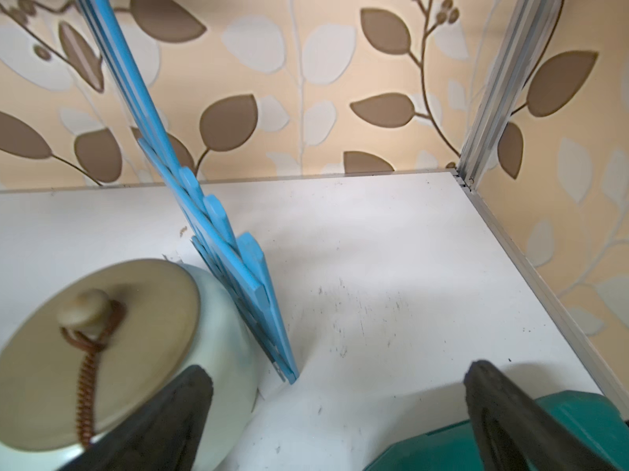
What is the distance between the surface at (x=572, y=169) and the cream canister seen at (x=93, y=358), measured point to point? No need to be exact. Tell me briefly.
Estimated: 18 inches.
In terms of distance to the camera, which is greater: the surface at (x=447, y=330) or the cream canister seen at (x=93, y=358)? Tell me briefly.
The surface at (x=447, y=330).
Farther one, the surface at (x=579, y=117) or the surface at (x=203, y=69)? Tell me briefly.
I'd go with the surface at (x=203, y=69).
What's the distance from my viewpoint to the surface at (x=261, y=449)? No need to be exact. Tell me briefly.
8 inches, roughly.
Give the depth of the surface at (x=572, y=169) relative to the camera. No need to be exact. Tell me briefly.
The surface at (x=572, y=169) sits about 11 inches away.
How far away does the surface at (x=574, y=333) sit from the point where this was shot? No need to be exact. Tell me briefly.
Roughly 11 inches from the viewpoint.
What's the z-distance of the surface at (x=566, y=302) from the camera? No need to be exact. Tell me briefly.
Roughly 12 inches.
